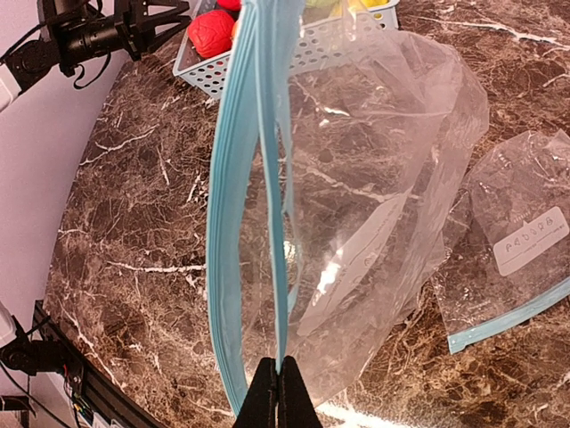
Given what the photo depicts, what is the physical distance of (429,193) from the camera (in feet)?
0.817

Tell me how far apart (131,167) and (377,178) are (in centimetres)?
40.5

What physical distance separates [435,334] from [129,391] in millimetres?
400

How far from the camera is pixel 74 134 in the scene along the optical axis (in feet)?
1.999

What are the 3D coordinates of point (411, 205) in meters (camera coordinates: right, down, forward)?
(0.120, -0.008, 0.253)

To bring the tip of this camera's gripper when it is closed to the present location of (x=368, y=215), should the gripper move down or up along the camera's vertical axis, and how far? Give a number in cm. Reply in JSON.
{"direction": "up", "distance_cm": 5.1}

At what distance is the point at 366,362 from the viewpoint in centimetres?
24.0

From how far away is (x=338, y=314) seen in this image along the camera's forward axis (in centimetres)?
25.4

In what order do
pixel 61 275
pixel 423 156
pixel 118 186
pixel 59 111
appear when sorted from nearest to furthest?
pixel 423 156
pixel 118 186
pixel 61 275
pixel 59 111

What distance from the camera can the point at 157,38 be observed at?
37.5 centimetres

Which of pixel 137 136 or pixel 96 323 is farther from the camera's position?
pixel 137 136

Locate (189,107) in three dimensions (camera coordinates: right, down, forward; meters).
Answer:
(-0.139, -0.170, 0.453)

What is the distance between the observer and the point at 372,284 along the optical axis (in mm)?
250

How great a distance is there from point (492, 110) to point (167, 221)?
16.33 inches

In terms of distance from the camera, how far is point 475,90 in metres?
0.251

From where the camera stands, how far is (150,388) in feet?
1.112

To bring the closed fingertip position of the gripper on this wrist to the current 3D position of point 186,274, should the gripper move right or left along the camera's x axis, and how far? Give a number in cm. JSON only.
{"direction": "left", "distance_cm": 11.1}

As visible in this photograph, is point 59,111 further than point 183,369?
Yes

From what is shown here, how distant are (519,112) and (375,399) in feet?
1.010

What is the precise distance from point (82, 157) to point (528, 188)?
0.799m

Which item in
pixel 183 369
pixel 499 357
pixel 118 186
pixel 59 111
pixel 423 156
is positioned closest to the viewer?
pixel 499 357

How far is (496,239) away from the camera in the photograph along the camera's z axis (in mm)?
214

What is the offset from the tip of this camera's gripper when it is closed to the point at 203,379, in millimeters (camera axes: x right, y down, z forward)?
(-84, 136, 214)

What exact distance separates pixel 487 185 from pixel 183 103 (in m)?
0.441

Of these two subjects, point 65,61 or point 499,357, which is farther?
point 65,61

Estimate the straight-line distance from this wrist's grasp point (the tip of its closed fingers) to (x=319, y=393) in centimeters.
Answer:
19.2

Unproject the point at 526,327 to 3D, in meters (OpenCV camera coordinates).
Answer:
(0.209, 0.094, 0.183)
